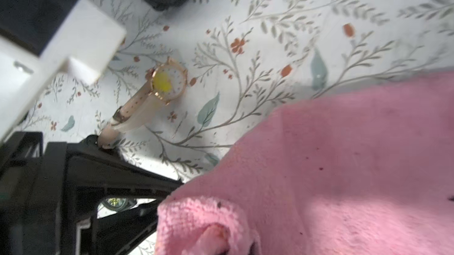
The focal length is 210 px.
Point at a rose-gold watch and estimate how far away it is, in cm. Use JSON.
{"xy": [164, 87], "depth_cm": 18.2}
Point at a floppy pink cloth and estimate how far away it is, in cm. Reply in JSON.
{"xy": [335, 185], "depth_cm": 13.6}
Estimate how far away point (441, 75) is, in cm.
13.0
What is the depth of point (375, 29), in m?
0.144
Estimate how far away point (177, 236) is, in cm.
7.9
